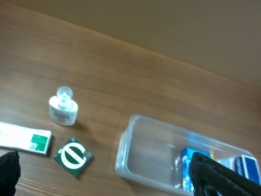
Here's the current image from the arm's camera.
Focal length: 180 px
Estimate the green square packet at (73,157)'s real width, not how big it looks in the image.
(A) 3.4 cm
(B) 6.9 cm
(B) 6.9 cm
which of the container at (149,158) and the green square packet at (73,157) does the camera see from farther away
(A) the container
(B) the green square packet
(A) the container
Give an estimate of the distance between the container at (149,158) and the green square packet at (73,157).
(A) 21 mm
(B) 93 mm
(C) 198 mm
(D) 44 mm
(C) 198 mm
